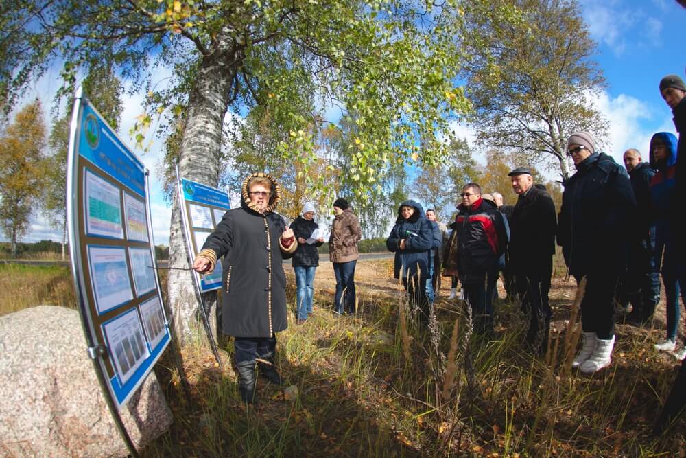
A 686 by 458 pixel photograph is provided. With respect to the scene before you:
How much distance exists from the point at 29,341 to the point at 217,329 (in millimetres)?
1918

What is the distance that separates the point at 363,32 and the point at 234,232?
316 centimetres

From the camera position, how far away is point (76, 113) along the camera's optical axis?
4.89 ft

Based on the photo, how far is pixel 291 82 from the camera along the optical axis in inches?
208

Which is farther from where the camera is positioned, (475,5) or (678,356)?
(475,5)

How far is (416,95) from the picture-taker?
181 inches

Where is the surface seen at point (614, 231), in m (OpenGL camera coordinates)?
(2.03, -0.02, -2.65)

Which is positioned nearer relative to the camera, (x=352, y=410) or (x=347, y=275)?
(x=352, y=410)

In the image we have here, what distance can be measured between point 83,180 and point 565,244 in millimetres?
3661

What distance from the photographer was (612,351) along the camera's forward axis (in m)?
3.00

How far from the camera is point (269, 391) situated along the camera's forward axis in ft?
9.57

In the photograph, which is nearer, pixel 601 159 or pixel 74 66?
pixel 601 159

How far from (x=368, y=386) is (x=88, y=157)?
2323 mm

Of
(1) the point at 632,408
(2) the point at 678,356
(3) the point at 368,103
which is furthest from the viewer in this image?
(3) the point at 368,103

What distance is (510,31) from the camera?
12320mm

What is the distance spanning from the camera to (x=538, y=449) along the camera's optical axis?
1856 millimetres

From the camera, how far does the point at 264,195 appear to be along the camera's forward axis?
9.96ft

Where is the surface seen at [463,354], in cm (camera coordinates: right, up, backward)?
(96, -100, -284)

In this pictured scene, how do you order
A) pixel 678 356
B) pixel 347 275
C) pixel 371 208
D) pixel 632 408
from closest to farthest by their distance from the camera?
pixel 632 408, pixel 678 356, pixel 347 275, pixel 371 208

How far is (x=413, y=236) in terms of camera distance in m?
4.73

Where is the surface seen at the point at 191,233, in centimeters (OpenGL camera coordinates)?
(-147, -5, -345)

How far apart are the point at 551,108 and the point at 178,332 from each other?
1410 cm

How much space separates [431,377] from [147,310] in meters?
1.98
